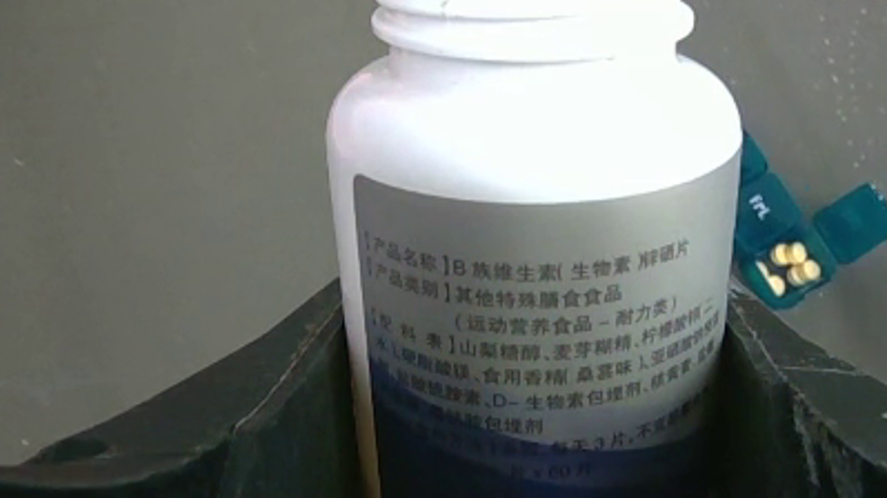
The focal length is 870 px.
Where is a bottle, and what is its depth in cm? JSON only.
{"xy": [532, 163], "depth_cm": 8.6}
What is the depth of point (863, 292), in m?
0.44
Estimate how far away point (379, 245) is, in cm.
9.5
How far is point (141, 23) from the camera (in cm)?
39.2
